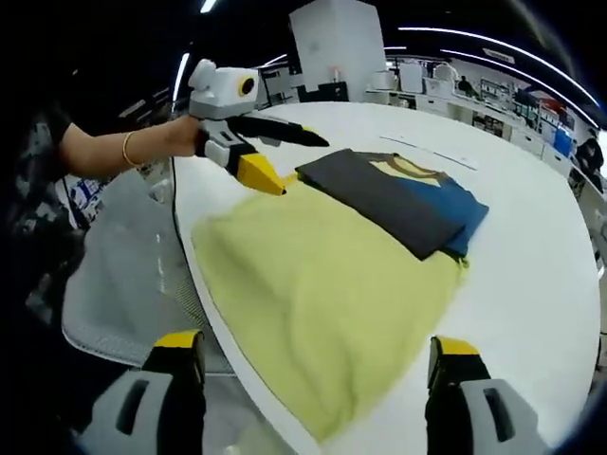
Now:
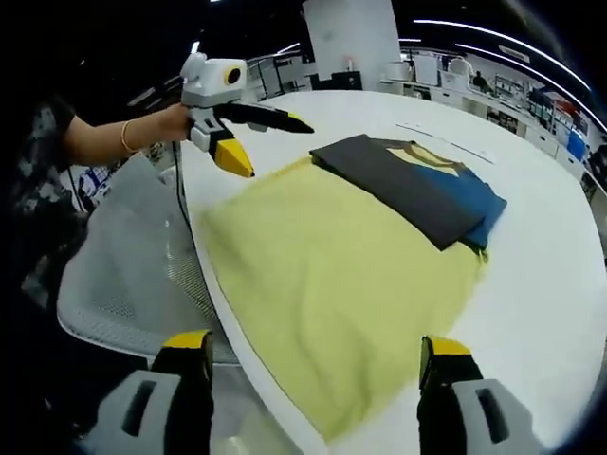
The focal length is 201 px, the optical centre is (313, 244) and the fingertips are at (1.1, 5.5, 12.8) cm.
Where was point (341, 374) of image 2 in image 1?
[329, 378]
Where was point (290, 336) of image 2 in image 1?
[281, 344]
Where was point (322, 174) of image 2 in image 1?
[307, 190]
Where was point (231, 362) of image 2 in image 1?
[226, 372]
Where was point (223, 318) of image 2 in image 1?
[216, 329]
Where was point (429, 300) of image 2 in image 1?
[410, 307]
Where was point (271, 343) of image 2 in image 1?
[262, 351]
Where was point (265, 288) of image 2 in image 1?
[256, 298]
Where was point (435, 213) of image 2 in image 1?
[416, 224]
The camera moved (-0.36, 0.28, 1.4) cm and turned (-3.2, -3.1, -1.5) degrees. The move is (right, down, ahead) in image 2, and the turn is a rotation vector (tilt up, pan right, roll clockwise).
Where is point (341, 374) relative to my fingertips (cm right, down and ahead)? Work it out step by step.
Match in image 1: (329, 378)
Lens distortion: too large to triangulate
Depth by eye ~ 13.2 cm
Right of the camera ~ 2.2 cm
Down from the camera ~ 10.2 cm
From the fingertips = (right, down, depth) - fingertips = (2.2, 10.2, 13.2) - (1.1, 5.5, 12.8) = (1.1, 4.7, 0.4) cm
Between the fingers? no
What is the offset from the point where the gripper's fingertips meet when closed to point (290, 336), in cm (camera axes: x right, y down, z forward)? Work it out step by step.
Match in image 1: (281, 344)
Lens distortion: small
Without the rotation = (281, 344) rotated by (3.2, 3.1, 1.5) degrees = (290, 329)
Parallax in y = 329 - 336 = -7 px, too small to triangulate
Depth by eye ~ 16.2 cm
Right of the camera ~ -2.0 cm
Down from the camera ~ 8.0 cm
From the fingertips = (right, down, depth) - fingertips = (-2.0, 8.0, 16.2) - (1.1, 5.5, 12.8) = (-3.1, 2.5, 3.4) cm
Between the fingers? no
